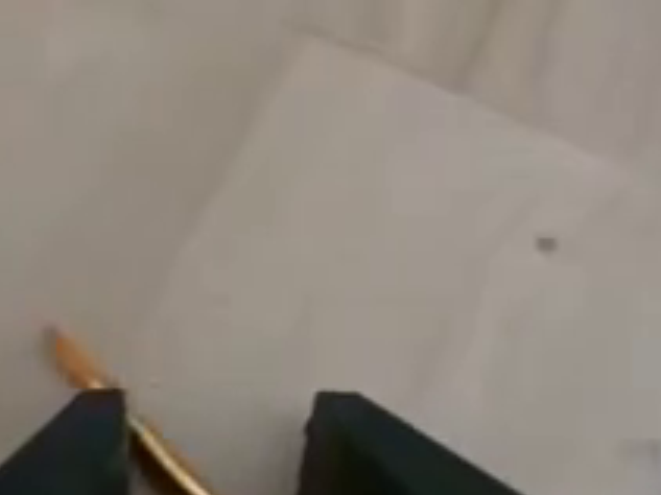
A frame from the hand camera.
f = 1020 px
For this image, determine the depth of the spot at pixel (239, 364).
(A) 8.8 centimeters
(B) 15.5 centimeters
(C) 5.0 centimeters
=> (A)
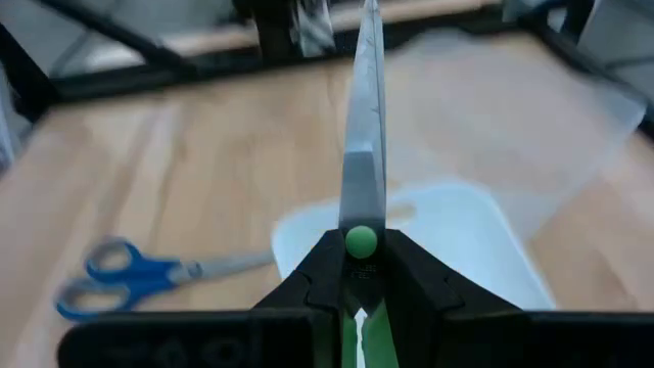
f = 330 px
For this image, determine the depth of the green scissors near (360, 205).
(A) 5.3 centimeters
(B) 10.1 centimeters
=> (B)
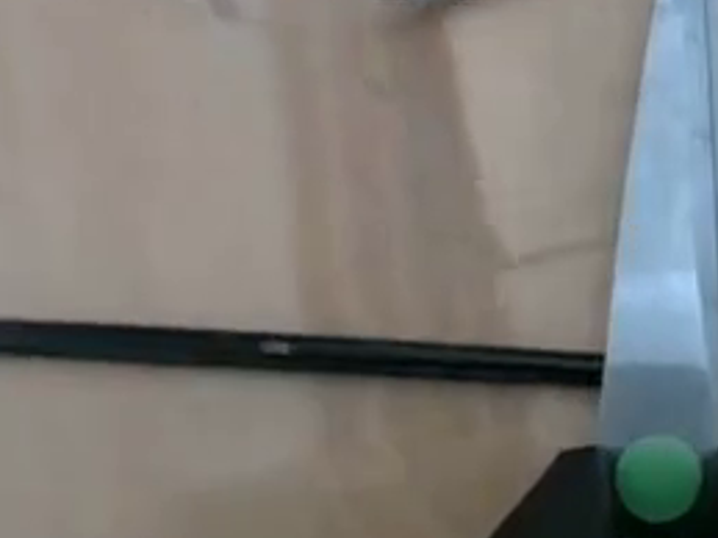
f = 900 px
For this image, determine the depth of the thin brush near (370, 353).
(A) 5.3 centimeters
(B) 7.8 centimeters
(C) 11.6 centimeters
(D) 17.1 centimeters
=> (C)
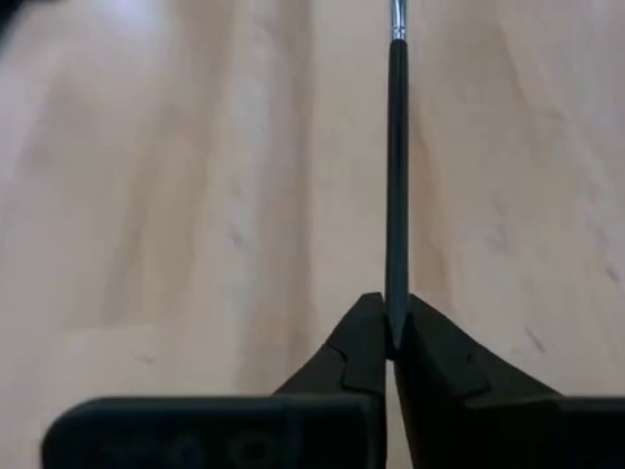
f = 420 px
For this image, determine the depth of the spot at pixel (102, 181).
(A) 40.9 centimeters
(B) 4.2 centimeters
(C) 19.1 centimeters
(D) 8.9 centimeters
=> (C)
